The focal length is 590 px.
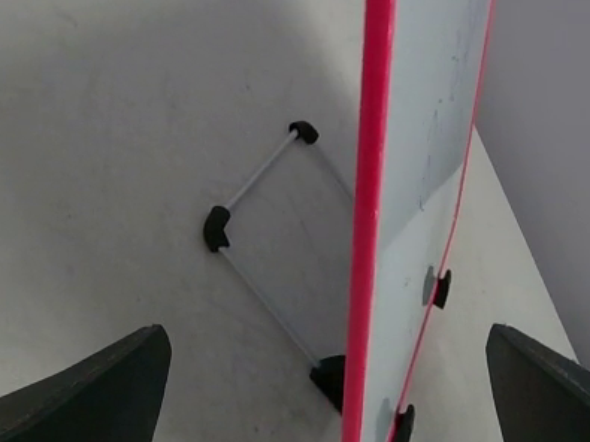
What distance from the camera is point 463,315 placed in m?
0.526

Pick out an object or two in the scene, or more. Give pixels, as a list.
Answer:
- thin wire stand (217, 227)

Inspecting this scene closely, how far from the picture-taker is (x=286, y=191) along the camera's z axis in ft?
1.246

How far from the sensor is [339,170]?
1.459 feet

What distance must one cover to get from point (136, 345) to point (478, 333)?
18.34 inches

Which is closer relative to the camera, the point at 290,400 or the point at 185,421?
the point at 185,421

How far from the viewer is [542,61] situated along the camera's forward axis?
81.3 centimetres

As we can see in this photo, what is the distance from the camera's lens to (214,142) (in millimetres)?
343

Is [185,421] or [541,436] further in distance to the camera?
[185,421]

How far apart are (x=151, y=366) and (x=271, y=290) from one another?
19.4 centimetres

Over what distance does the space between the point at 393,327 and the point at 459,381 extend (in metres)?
0.268

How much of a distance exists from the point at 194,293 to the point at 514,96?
0.696 m

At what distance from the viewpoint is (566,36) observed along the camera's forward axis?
2.600 feet

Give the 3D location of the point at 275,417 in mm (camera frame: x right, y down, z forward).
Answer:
(-10, 100, 292)

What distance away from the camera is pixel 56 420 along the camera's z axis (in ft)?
0.298

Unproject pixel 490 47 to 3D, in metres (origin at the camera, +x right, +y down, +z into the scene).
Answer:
(0.281, -0.248, 0.845)

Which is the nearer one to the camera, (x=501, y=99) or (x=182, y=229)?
(x=182, y=229)

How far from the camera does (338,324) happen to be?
1.205ft
